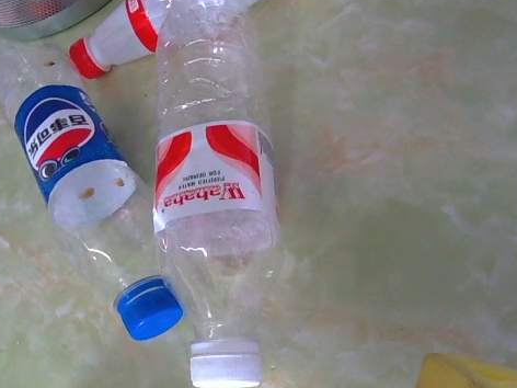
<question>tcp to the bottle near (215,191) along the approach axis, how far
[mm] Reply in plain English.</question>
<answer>The approach depth from the fingertips to the bottle near (215,191) is about 113 mm.</answer>
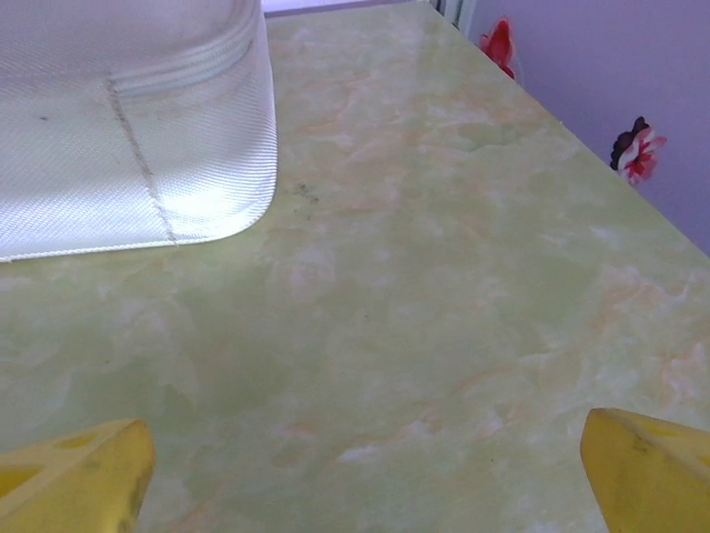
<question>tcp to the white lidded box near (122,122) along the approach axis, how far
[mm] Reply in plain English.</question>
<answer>The approach depth from the fingertips to the white lidded box near (122,122) is about 94 mm.</answer>
